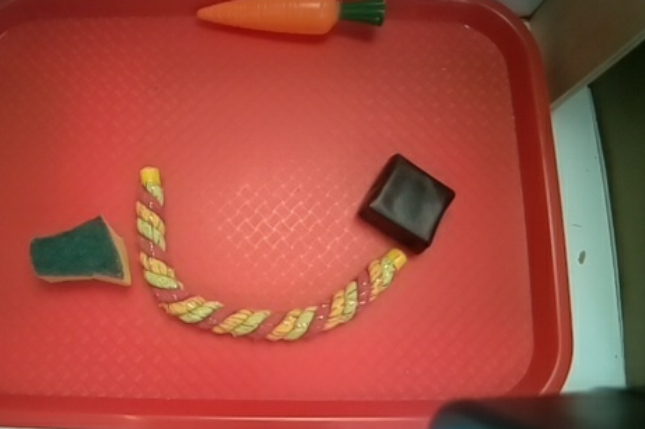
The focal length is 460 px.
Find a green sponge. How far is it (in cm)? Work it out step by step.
Pixel: (79, 250)
Edges: (37, 276), (123, 247)
Size in pixels = √((123 - 37)² + (276 - 247)²) = 91 px
Actual size ≈ 5.2 cm
Depth = focal length · actual size / size in pixels = 460 · 5.2 / 91 = 26.3 cm
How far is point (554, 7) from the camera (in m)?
0.298
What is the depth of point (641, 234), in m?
0.291
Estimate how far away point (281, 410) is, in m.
0.275
